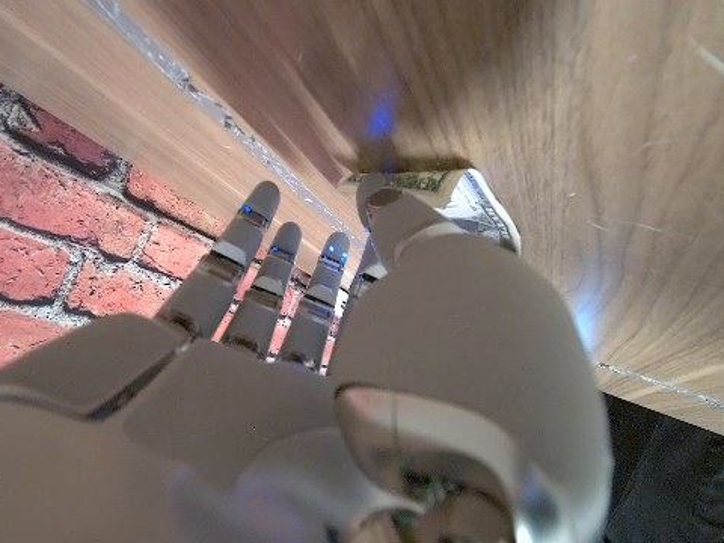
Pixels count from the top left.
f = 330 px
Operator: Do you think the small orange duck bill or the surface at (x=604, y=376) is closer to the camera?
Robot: no small orange duck bill visible
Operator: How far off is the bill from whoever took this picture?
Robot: 14.6 cm
